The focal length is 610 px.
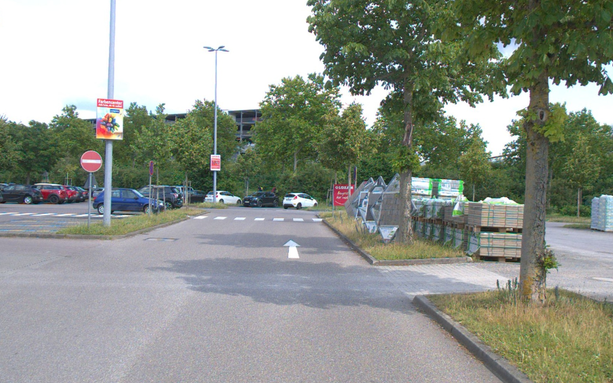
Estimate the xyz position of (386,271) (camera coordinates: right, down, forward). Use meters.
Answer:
(1.53, 1.45, 11.67)

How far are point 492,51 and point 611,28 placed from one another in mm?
1985

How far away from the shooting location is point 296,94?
7520 cm

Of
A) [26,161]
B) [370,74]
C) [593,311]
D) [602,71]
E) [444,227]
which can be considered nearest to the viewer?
[593,311]

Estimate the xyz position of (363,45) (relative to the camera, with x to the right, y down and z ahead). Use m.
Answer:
(1.25, -3.06, 13.43)

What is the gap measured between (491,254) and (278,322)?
23.5ft

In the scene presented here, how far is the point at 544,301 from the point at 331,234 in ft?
46.8

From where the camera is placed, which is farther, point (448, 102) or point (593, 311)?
point (448, 102)

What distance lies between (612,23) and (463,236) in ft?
25.7

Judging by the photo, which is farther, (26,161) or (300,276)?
(26,161)

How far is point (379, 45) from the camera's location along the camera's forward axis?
13.5 metres

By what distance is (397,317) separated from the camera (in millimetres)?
7412

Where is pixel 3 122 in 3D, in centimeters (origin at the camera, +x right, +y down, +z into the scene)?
(-2434, -527, 4859)

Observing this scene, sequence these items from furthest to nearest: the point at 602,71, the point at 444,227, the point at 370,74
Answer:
the point at 444,227 > the point at 370,74 > the point at 602,71

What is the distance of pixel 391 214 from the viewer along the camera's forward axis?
1596cm

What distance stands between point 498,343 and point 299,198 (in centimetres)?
4980

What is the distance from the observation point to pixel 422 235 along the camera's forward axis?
55.5ft

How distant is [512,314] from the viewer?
6.40 metres

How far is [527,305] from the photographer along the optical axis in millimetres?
6704

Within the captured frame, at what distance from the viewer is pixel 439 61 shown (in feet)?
39.8

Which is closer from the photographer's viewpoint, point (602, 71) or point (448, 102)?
point (602, 71)

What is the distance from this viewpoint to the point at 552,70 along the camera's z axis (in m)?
7.05

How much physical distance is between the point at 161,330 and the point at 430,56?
816 cm
